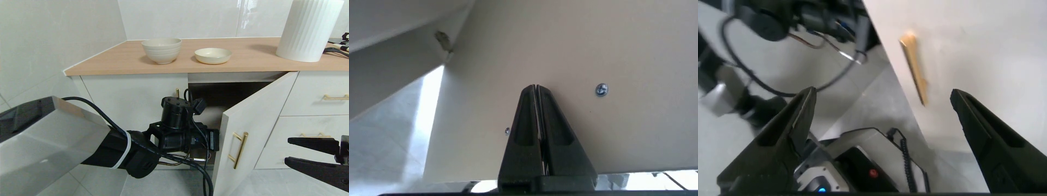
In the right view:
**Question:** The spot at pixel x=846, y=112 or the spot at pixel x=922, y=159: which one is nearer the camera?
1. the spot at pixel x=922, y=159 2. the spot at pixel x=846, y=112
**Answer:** 1.

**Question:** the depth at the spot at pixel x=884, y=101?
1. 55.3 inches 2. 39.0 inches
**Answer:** 2.

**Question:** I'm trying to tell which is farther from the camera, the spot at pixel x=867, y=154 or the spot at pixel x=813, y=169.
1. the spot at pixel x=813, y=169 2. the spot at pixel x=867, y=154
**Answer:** 2.

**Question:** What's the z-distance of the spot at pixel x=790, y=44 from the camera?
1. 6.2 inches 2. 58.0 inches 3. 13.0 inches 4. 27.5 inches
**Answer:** 4.

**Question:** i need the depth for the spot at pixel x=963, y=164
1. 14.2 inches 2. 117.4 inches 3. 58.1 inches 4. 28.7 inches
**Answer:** 4.

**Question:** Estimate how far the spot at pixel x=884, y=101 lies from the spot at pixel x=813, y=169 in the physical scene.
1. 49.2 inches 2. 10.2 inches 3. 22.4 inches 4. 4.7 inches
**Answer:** 3.

